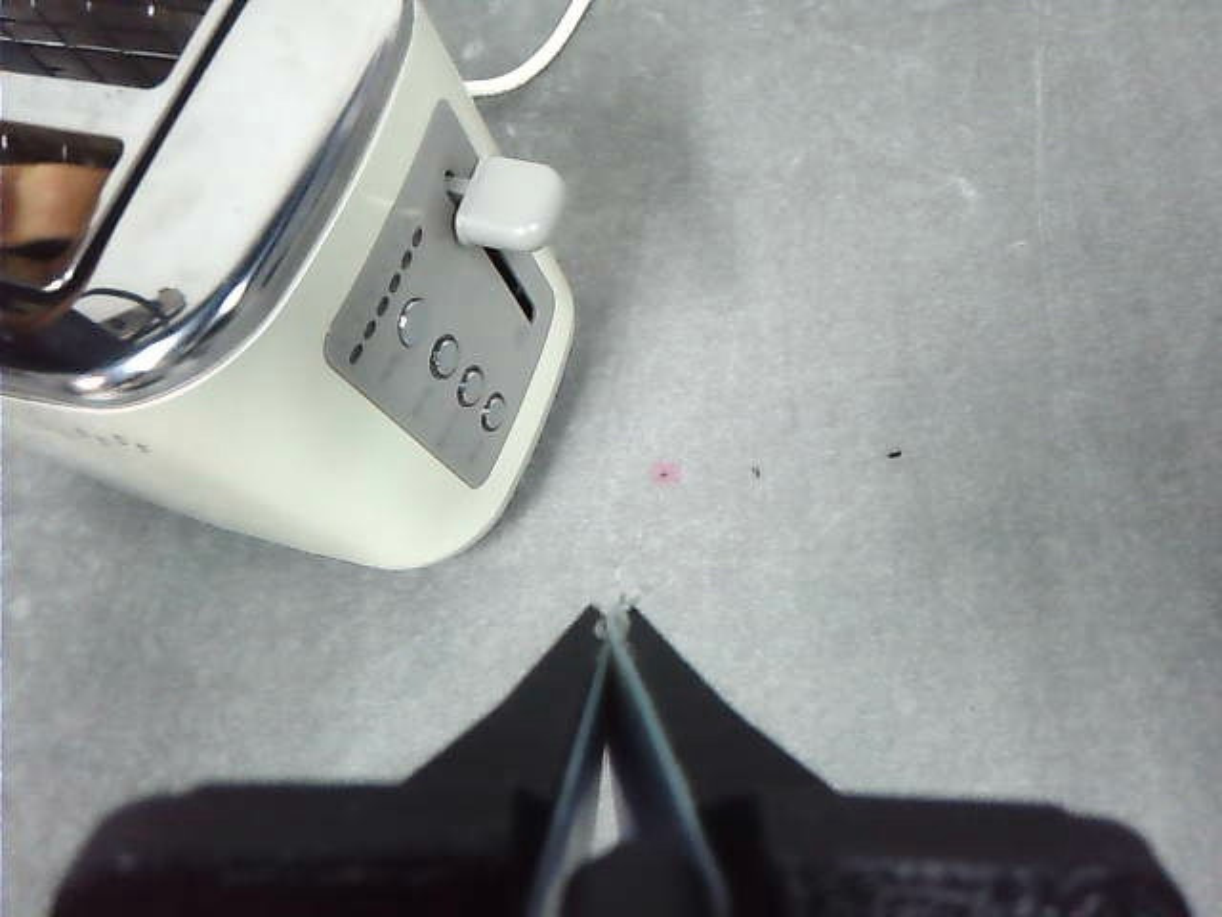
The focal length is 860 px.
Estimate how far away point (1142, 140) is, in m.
0.353
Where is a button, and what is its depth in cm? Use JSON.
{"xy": [510, 201], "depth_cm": 24.4}
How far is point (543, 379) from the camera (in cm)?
33.4
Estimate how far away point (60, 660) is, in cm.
37.9
